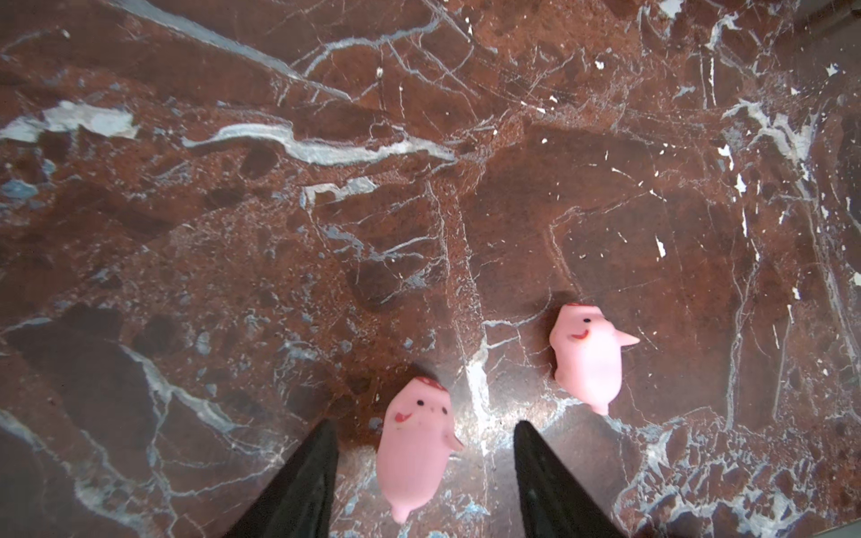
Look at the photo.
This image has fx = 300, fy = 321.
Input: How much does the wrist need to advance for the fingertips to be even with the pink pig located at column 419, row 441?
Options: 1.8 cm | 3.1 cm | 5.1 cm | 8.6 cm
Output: 1.8 cm
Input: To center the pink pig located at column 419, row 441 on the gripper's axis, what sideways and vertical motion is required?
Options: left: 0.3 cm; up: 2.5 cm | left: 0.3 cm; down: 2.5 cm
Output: left: 0.3 cm; down: 2.5 cm
